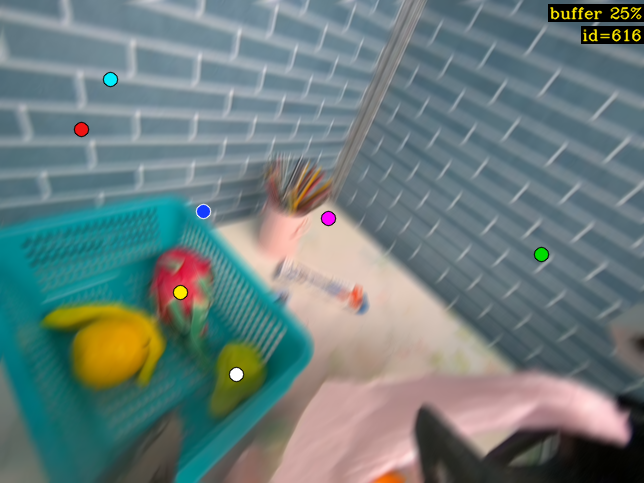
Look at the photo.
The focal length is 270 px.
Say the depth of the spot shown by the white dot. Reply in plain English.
That's 12.7 inches.
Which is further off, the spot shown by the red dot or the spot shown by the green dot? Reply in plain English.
The spot shown by the green dot is further.
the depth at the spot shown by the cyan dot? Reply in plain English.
The camera is 13.6 inches from the spot shown by the cyan dot.
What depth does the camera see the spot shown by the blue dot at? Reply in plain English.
I'd estimate 23.3 inches.
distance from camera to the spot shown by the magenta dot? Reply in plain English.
The camera is 31.8 inches from the spot shown by the magenta dot.
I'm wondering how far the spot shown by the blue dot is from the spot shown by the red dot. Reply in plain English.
I get 10.4 inches.
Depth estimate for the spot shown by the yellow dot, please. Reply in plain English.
It's 13.8 inches away.
